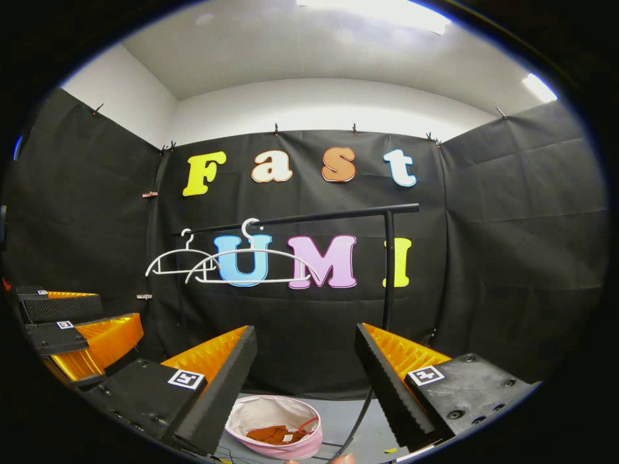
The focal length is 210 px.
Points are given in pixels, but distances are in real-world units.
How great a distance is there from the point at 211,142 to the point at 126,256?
0.977m

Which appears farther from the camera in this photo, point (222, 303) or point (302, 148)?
point (302, 148)

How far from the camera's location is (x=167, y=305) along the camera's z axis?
0.960 m

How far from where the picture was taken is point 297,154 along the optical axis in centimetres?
117.4

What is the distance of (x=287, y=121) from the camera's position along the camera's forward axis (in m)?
1.254

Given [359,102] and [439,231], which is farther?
[359,102]

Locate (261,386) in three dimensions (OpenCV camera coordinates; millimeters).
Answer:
(-298, 1123, 935)

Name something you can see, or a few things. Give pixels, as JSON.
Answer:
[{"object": "grey floor", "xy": [340, 419]}]

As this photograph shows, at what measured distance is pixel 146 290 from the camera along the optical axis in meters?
0.915

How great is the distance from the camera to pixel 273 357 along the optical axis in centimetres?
96.8

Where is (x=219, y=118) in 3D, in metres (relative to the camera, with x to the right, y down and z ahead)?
(-0.669, -0.984, 1.231)

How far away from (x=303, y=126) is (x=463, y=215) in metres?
1.204

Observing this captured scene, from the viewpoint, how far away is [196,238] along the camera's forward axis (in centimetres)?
104.6

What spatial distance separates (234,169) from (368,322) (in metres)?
1.275

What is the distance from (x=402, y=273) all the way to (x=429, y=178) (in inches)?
27.01

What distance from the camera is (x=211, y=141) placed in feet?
3.790

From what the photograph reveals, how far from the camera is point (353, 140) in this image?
117.5 cm

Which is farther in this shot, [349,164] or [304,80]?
[304,80]
